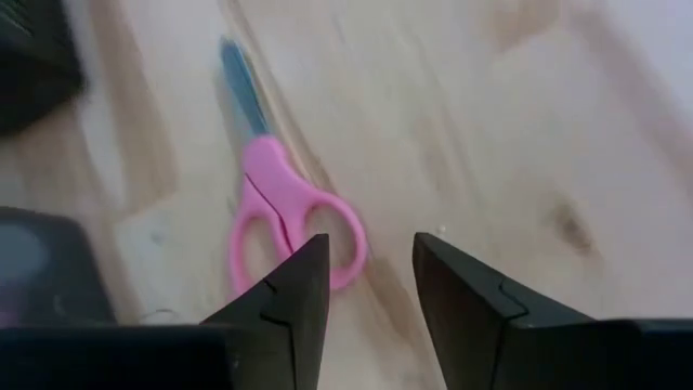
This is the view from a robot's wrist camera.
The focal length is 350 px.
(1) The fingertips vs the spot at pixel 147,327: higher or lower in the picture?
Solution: Higher.
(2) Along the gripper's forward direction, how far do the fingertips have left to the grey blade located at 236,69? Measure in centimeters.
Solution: 6.9 centimeters.
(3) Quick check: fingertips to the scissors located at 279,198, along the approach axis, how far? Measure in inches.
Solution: 1.4 inches.
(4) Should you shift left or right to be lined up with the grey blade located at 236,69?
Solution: Left.
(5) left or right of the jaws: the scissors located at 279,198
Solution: Left.
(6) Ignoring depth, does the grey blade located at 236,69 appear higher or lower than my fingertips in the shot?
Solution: Higher.
